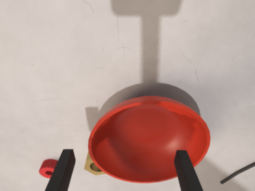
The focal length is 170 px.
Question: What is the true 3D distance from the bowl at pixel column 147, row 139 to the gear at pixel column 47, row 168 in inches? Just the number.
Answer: 5.1

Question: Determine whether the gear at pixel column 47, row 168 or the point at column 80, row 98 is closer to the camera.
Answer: point at column 80, row 98

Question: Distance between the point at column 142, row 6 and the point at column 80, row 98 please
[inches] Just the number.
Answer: 4.0

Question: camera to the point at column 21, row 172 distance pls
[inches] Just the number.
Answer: 9.4

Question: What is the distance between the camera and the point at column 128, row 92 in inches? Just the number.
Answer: 6.7

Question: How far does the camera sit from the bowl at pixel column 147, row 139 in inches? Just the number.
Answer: 7.9

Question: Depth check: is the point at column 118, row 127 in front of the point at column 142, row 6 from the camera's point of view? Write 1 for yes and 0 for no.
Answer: 0

